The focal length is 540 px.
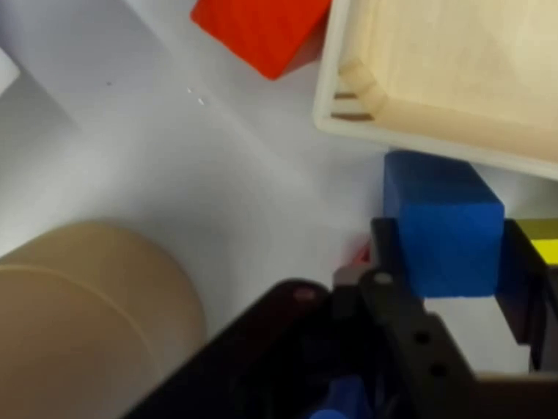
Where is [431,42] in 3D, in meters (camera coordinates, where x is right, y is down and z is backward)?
(0.054, -0.059, -0.183)

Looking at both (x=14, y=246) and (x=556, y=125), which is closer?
(x=556, y=125)

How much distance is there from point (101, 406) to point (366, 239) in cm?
11.0

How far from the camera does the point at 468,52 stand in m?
0.18

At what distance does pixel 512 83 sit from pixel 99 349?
164 millimetres

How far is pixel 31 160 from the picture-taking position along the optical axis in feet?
0.76

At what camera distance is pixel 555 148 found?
0.15 meters

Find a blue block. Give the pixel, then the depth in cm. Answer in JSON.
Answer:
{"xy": [452, 260], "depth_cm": 14.9}

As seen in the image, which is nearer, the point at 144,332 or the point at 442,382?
the point at 442,382

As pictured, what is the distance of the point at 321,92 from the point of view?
0.14m

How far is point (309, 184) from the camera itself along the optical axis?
212 mm

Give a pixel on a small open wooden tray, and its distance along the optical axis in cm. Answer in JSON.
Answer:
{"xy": [531, 165], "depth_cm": 13.6}

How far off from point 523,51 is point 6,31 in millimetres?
190

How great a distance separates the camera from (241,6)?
0.14 m

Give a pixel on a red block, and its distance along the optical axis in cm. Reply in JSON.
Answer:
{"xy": [264, 2], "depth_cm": 13.7}

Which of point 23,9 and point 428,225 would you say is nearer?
point 428,225

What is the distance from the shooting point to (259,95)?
0.667 feet

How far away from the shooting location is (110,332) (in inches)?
7.32

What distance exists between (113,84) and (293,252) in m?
0.10

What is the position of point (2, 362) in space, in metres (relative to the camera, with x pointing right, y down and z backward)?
(-0.074, 0.041, -0.157)
